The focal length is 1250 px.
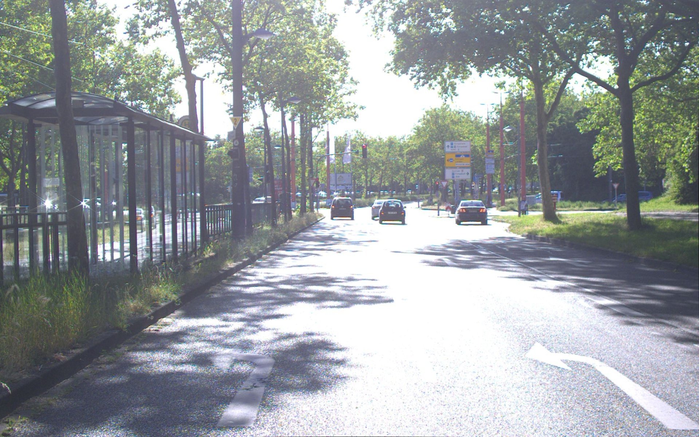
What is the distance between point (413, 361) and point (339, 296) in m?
7.52

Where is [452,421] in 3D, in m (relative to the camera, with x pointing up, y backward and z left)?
(-1.40, -8.45, -0.72)

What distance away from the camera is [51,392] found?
9.43 metres

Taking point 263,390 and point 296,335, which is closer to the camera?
point 263,390

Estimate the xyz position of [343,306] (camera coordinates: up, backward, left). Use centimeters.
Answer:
(-126, -1718, 4)

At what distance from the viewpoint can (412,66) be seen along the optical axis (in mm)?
60757

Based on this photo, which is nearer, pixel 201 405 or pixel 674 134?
pixel 201 405

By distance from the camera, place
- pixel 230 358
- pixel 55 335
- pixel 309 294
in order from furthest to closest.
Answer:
1. pixel 309 294
2. pixel 230 358
3. pixel 55 335

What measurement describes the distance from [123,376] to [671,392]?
446cm

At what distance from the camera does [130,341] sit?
499 inches

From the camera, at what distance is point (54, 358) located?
33.7 feet

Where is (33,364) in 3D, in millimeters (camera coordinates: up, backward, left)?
(-1151, -9615, 2416)

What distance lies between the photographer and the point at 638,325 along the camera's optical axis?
1490 centimetres

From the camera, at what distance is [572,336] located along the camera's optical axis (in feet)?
44.8

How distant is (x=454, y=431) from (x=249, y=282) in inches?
544

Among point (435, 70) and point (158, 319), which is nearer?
point (158, 319)

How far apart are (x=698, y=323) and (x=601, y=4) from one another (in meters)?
24.5

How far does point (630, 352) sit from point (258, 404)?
4.75 metres

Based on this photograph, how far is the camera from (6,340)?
1005 cm

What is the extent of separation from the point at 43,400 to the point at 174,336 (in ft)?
14.2

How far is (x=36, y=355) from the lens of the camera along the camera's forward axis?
31.9ft

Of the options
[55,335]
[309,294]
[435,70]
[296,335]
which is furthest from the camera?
[435,70]

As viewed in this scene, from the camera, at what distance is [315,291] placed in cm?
1987
